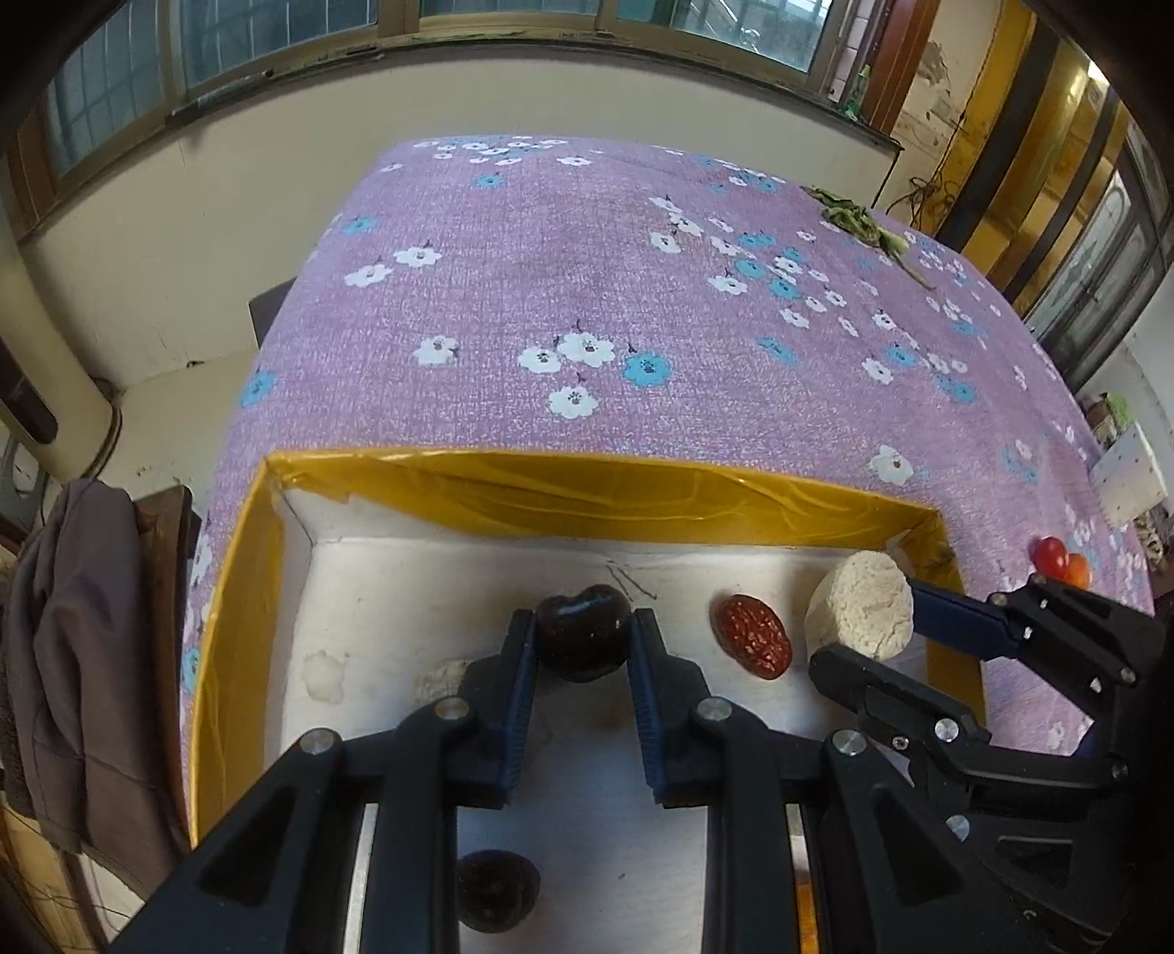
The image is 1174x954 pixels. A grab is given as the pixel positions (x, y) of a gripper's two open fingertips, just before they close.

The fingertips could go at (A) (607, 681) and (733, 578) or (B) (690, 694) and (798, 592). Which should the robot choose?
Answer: B

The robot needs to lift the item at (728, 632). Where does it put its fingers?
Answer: [[702, 674], [788, 609]]

